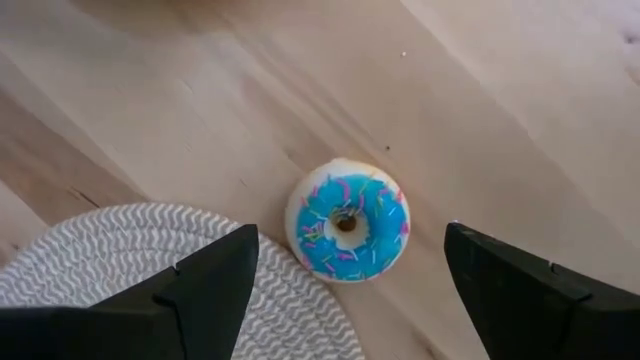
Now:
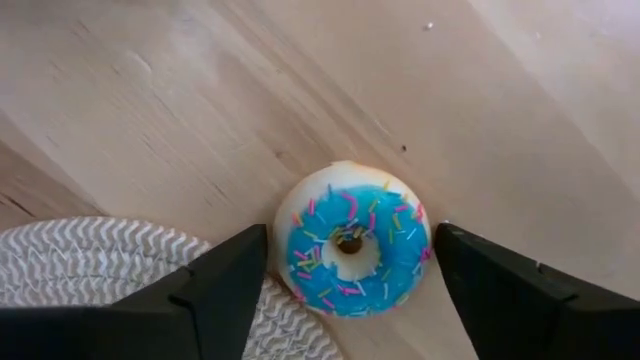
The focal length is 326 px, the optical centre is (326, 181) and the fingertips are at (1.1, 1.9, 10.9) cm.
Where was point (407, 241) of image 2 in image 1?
[389, 216]
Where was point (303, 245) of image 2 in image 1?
[309, 221]
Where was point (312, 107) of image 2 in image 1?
[316, 117]
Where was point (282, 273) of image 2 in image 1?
[293, 245]
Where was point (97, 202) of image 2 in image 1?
[149, 192]
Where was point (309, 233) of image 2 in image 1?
[314, 212]
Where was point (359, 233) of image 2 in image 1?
[352, 212]
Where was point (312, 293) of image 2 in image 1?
[317, 259]
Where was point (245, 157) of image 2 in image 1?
[264, 156]
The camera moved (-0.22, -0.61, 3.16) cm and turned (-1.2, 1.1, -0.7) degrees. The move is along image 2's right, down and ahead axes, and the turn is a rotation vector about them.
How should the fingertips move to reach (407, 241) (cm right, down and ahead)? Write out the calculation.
In image 1: (389, 216)
Lens distortion: small
Without the rotation = (389, 216) rotated by (1.2, -1.1, 0.7) degrees = (382, 210)
Parallax in y = 210 - 241 = -31 px
Pixels from centre = 210 - 181 = 29 px
Depth = (focal length * move down - pixels from centre * move ahead) / parallax = (326 * (-0.61) - 29 * 3.16) / (-31) = (-198.86 - 91.64) / (-31) = -290.5 / (-31) = 9.4 cm
Right of the camera = (x - centre x) * depth / focal length = (407 - 326) * 9.4 / 326 = 2.3 cm
Down from the camera = (y - centre y) * depth / focal length = (241 - 181) * 9.4 / 326 = 1.7 cm
Offset = (right, down, depth) - fingertips = (2.3, 1.7, 9.4) - (1.1, 1.9, 10.9) = (1.2, -0.2, -1.5) cm
Would closing now pinch that exact spot? yes
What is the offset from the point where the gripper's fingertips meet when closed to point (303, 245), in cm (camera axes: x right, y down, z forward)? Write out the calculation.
In image 1: (309, 221)
Lens distortion: small
Without the rotation = (309, 221) rotated by (1.2, -1.1, 0.7) degrees = (302, 214)
Parallax in y = 214 - 245 = -31 px
Pixels from centre = 214 - 181 = 33 px
Depth = (focal length * move down - pixels from centre * move ahead) / parallax = (326 * (-0.61) - 33 * 3.16) / (-31) = (-198.86 - 104.28) / (-31) = -303.14 / (-31) = 9.8 cm
Right of the camera = (x - centre x) * depth / focal length = (303 - 326) * 9.8 / 326 = -0.7 cm
Down from the camera = (y - centre y) * depth / focal length = (245 - 181) * 9.8 / 326 = 1.9 cm
Offset = (right, down, depth) - fingertips = (-0.7, 1.9, 9.8) - (1.1, 1.9, 10.9) = (-1.8, 0.0, -1.1) cm
Would closing now pinch that exact spot? yes
